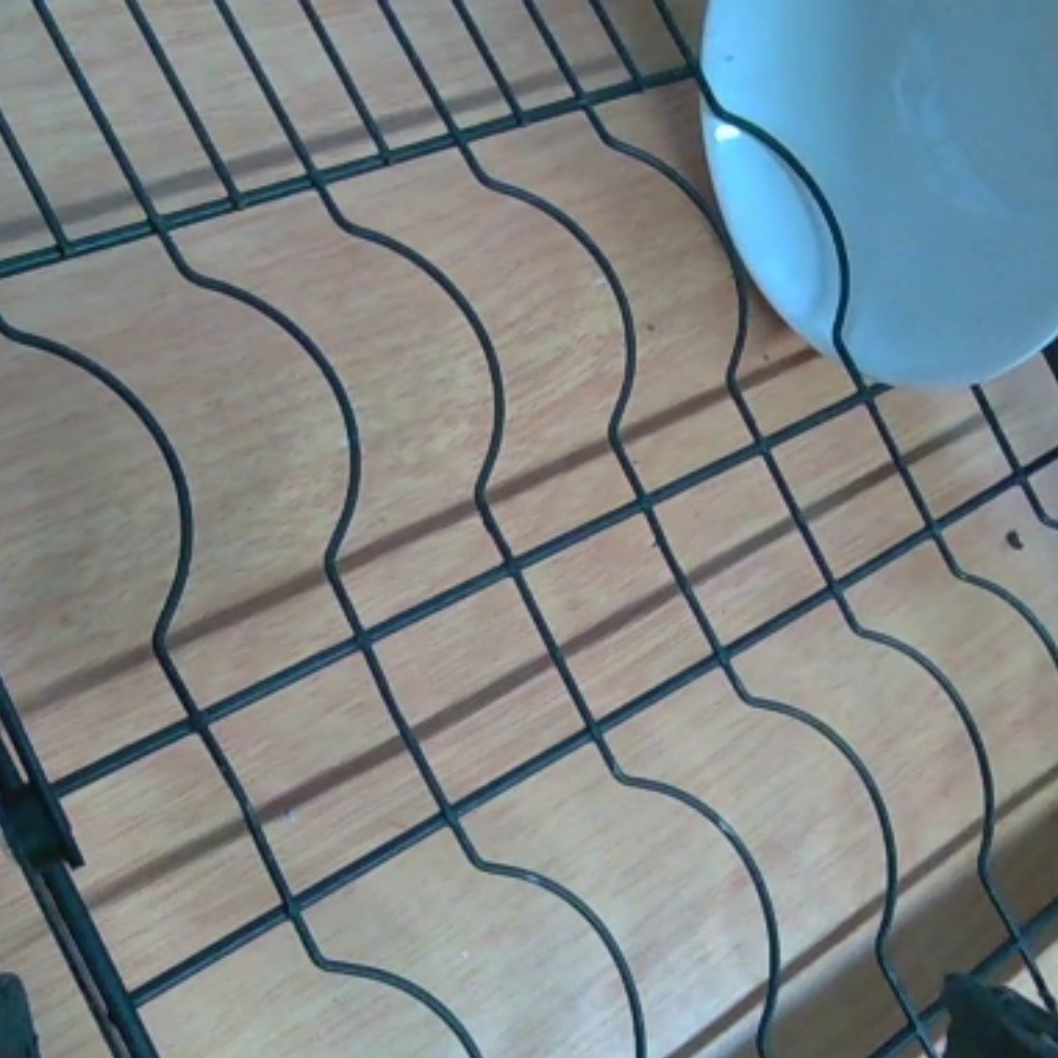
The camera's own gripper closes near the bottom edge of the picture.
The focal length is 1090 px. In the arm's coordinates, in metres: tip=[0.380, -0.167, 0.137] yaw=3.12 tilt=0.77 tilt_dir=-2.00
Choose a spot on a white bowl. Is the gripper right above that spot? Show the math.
White bowl: pixel (1006, 151)
Where the gripper would land: (244, 978)
Gap right in the image ≈ 0.149 m
Gap up in the image ≈ 0.182 m
Image right, in the arm's axes = (cos(yaw), sin(yaw)) = (cos(3.12), sin(3.12)) = (-1.000, 0.022)
Image up, in the arm's axes = (-sin(yaw), cos(yaw)) = (-0.022, -1.000)
Move = gap right * image right + gap up * image up = 0.149 * (-1.000, 0.022) + 0.182 * (-0.022, -1.000) = (-0.153, -0.179) m
Goal = tip + move = (0.380, -0.167) + (-0.153, -0.179) = (0.227, -0.346) m
Distance to move = sqrt((-0.153)^2 + (-0.179)^2) = 0.235 m
Lined up (within 0.02 m)? 0.235 >= 0.02, so no
